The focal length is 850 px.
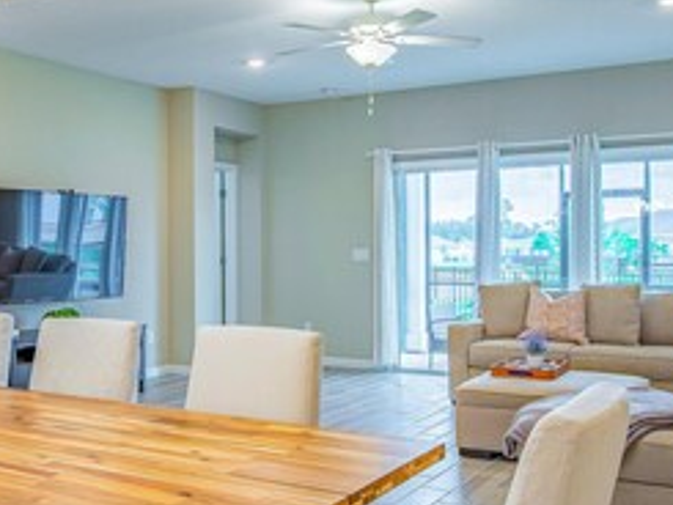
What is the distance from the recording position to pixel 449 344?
6679 millimetres

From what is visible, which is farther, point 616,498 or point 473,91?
point 473,91

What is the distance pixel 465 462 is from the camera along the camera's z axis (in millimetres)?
5018

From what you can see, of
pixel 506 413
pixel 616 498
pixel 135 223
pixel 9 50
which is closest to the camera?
pixel 616 498

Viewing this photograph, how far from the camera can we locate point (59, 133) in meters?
6.43

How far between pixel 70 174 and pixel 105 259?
2.42 feet

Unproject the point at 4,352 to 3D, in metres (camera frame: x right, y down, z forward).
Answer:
(-1.22, 0.37, 2.96)

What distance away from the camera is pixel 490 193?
317 inches

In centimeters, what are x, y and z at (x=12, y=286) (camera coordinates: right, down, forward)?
(-226, 24, 564)

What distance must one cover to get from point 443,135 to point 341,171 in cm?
106

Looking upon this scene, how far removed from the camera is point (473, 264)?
328 inches

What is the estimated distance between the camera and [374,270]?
8.51 m

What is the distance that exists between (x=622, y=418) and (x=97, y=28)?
4.85 meters

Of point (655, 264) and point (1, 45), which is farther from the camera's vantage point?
point (655, 264)

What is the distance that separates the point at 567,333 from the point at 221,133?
153 inches

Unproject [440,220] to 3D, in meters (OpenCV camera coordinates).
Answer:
(0.96, -0.31, 8.70)

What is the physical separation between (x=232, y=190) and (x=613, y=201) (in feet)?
11.9

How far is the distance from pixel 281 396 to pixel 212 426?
12.3 inches

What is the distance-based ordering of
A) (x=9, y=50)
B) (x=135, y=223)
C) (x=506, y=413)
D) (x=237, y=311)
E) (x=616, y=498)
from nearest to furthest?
(x=616, y=498) < (x=506, y=413) < (x=9, y=50) < (x=135, y=223) < (x=237, y=311)

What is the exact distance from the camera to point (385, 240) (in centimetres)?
844

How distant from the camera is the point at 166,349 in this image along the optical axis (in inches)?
302

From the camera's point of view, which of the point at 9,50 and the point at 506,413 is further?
the point at 9,50

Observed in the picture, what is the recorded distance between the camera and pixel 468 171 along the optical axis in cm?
839
